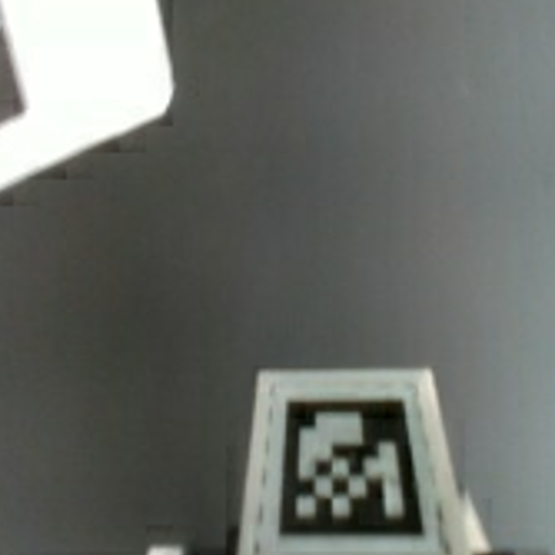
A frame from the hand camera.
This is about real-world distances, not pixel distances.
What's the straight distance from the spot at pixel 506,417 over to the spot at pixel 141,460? 5.9 inches
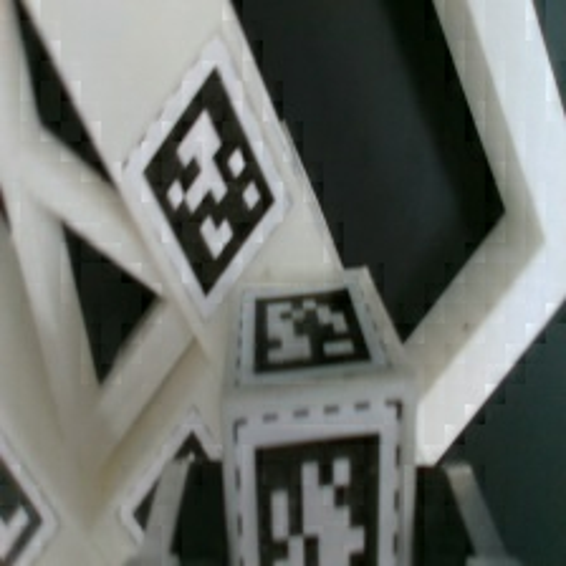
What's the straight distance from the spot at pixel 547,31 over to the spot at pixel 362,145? 3.5 inches
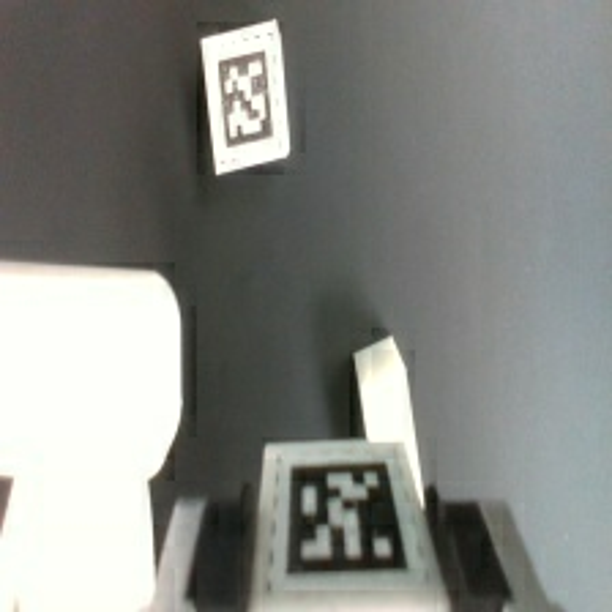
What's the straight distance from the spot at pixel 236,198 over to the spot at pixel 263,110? 1.6 inches
